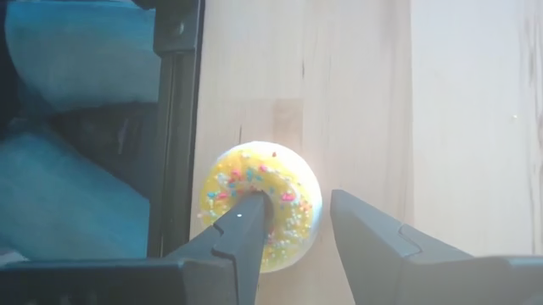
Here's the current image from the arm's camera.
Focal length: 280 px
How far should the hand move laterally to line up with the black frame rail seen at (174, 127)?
5.6 cm to the left

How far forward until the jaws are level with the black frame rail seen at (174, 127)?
2.3 cm

